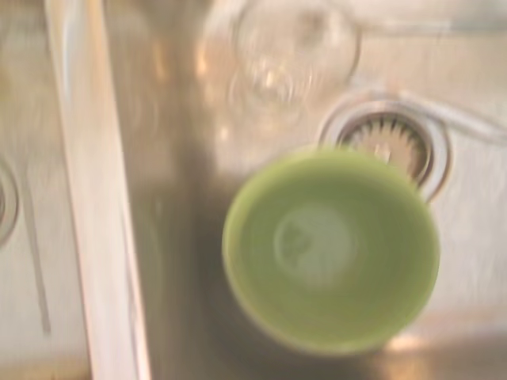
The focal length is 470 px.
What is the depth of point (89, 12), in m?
0.23
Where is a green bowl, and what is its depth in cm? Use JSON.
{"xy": [329, 251], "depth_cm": 38.5}
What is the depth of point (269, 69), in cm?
40.3
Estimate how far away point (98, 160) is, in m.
0.23
